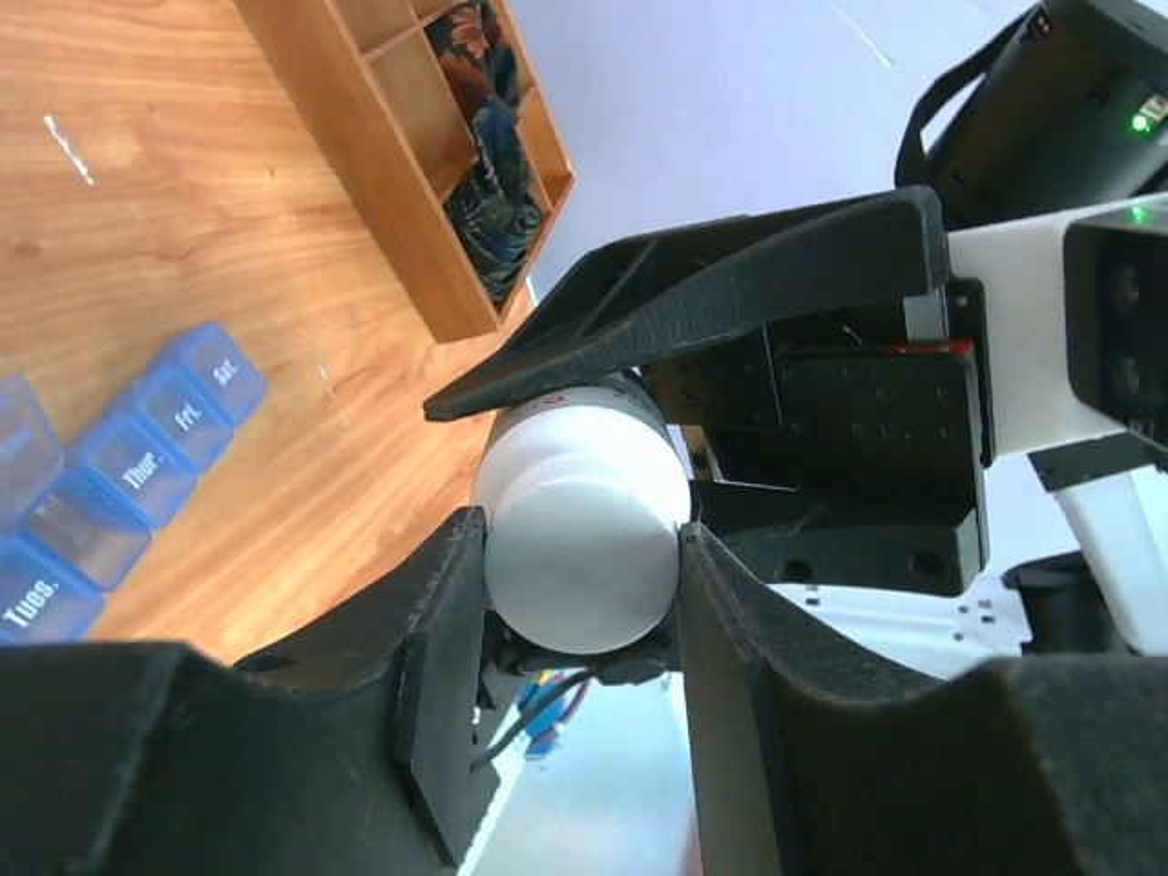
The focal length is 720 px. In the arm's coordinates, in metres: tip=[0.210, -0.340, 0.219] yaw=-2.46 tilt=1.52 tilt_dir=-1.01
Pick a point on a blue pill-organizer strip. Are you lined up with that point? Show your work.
Blue pill-organizer strip: at (83, 510)
Going straight down, the gripper lands at: (37, 628)
Error right in the picture ≈ -0.001 m
Error up in the picture ≈ 0.040 m
Picture right, in the arm's axes = (cos(yaw), sin(yaw)) = (cos(-2.46), sin(-2.46)) = (-0.777, -0.630)
Picture up, in the arm's axes = (-sin(yaw), cos(yaw)) = (0.630, -0.777)
Move = error right × picture right + error up × picture up = -0.001 × (-0.777, -0.630) + 0.040 × (0.630, -0.777) = (0.026, -0.030) m
Target = tip + move = (0.210, -0.340) + (0.026, -0.030) = (0.236, -0.370) m
Distance to move = √(0.026² + (-0.030)²) = 0.040 m
Lined up (within 0.02 m)? 0.040 ≥ 0.02, so no
